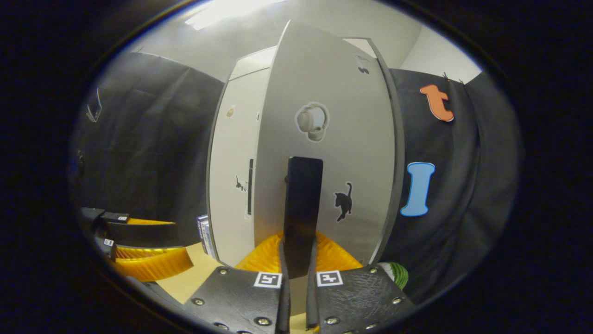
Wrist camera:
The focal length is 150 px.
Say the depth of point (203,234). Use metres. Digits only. 0.593
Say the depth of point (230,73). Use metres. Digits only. 0.433
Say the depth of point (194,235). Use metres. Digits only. 0.796
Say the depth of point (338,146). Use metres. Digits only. 0.168
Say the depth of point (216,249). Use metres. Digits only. 0.452
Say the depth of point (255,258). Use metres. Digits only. 0.086
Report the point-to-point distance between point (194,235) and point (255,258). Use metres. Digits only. 1.118
